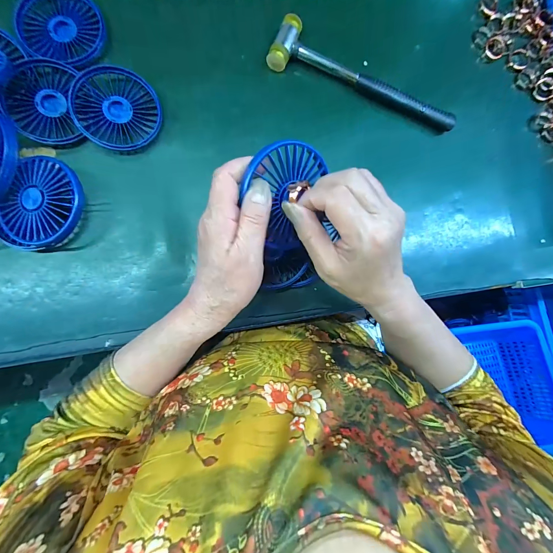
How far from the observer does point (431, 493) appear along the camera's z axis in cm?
17.6

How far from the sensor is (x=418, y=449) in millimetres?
195

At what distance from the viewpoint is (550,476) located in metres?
0.21

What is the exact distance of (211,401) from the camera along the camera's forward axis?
22.0 cm

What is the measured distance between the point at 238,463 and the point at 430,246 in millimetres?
320

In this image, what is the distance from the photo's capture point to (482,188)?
37.4cm

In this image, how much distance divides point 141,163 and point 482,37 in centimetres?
46.5

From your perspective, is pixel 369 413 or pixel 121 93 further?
pixel 121 93

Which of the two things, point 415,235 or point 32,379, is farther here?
point 32,379

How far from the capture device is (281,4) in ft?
1.19

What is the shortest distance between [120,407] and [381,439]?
21.3 centimetres

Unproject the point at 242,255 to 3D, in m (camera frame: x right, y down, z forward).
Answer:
(-0.024, -0.015, 0.209)

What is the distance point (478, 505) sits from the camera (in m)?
0.17

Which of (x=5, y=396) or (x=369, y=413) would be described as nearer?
(x=369, y=413)

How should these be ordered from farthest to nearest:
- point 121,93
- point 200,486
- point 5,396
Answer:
point 5,396, point 121,93, point 200,486

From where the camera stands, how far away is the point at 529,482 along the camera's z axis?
0.640ft

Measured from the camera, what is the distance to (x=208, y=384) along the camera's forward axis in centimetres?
23.5

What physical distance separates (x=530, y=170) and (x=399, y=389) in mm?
359

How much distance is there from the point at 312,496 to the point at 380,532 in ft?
0.12

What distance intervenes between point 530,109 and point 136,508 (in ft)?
1.91

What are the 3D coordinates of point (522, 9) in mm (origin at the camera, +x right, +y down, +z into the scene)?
(324, -352, 383)

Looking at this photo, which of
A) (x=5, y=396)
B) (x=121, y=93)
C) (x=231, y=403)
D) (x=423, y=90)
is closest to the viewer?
(x=231, y=403)

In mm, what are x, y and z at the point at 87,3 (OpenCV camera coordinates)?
(-208, -302, 322)
